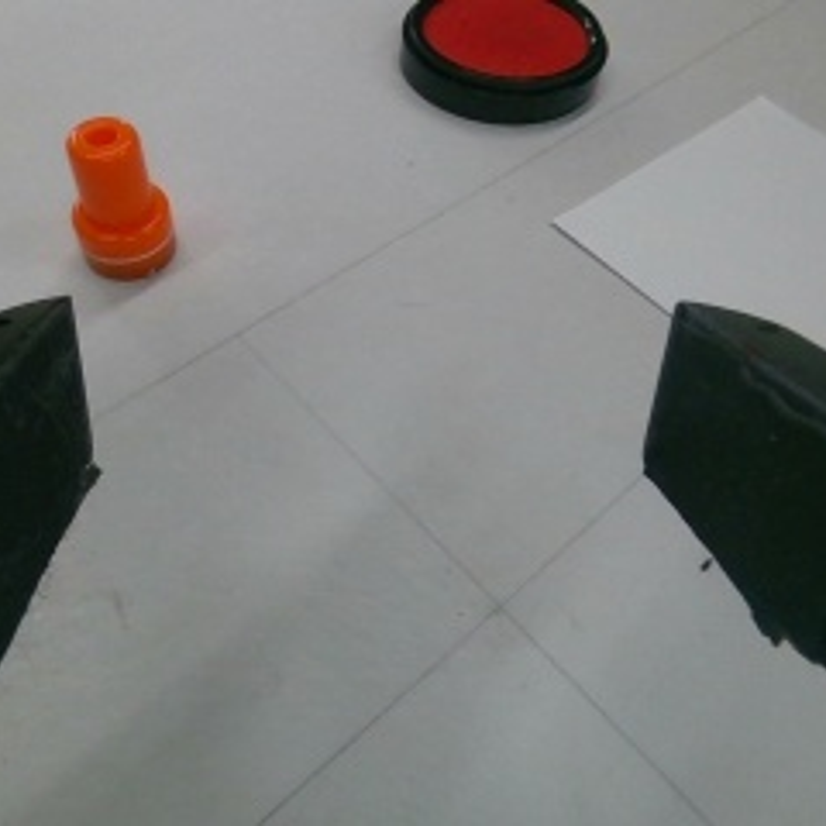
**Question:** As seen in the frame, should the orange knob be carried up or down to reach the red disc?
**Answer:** up

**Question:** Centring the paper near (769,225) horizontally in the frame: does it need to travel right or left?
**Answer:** left

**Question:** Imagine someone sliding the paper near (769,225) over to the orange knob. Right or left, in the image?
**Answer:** left

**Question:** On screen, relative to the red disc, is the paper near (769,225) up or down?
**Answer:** down

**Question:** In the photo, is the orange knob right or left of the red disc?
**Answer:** left

